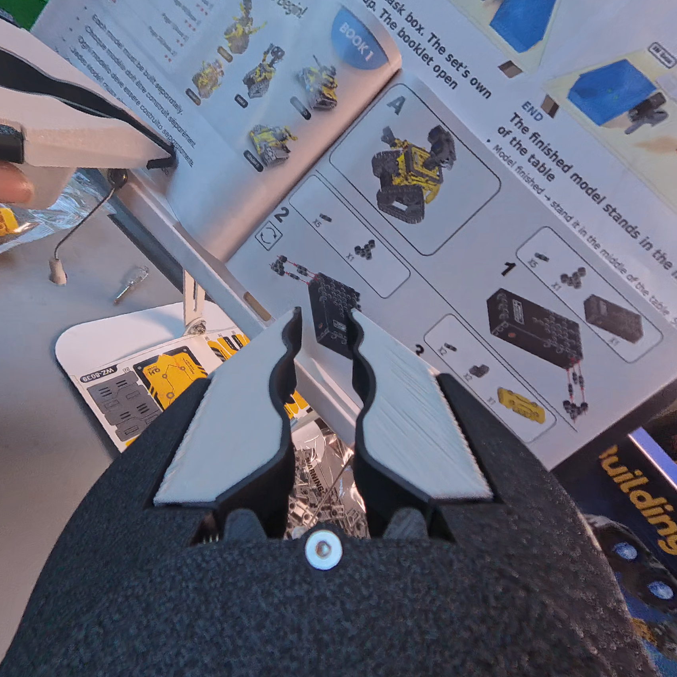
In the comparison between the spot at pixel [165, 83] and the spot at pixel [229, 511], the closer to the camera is the spot at pixel [229, 511].
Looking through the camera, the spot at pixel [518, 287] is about 0.15m away.
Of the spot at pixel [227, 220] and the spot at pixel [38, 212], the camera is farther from the spot at pixel [38, 212].
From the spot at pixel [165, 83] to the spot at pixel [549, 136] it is 0.19m.
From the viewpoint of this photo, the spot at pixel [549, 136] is 0.15m away.
